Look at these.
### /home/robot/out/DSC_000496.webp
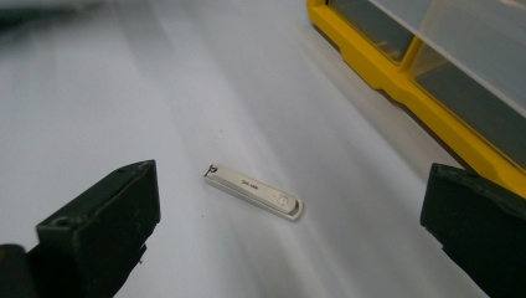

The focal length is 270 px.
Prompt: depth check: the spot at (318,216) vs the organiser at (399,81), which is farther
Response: organiser at (399,81)

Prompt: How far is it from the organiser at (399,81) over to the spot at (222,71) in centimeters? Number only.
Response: 16.0

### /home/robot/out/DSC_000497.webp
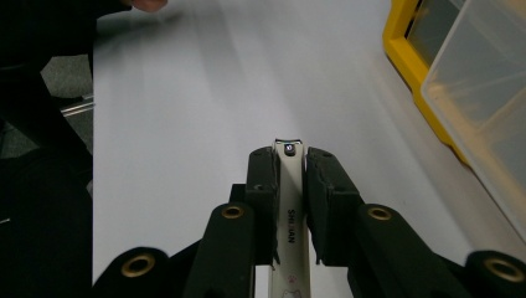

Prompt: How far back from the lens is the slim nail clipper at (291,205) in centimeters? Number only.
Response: 9.1

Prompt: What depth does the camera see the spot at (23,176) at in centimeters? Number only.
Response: 28.9

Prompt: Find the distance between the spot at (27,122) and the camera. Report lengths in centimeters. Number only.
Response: 40.8

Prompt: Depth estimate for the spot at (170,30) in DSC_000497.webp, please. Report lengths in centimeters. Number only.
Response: 34.9

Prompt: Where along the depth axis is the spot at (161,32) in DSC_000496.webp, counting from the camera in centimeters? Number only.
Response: 30.4

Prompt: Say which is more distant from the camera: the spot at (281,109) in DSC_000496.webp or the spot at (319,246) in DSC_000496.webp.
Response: spot at (281,109) in DSC_000496.webp

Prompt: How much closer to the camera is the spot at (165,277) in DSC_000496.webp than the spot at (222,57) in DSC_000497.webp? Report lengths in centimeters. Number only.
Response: 15.2

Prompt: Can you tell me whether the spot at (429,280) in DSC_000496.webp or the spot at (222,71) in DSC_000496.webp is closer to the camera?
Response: spot at (429,280) in DSC_000496.webp

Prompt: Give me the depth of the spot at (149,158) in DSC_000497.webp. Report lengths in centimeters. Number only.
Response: 26.4

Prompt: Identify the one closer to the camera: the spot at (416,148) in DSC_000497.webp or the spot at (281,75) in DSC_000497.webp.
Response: spot at (416,148) in DSC_000497.webp

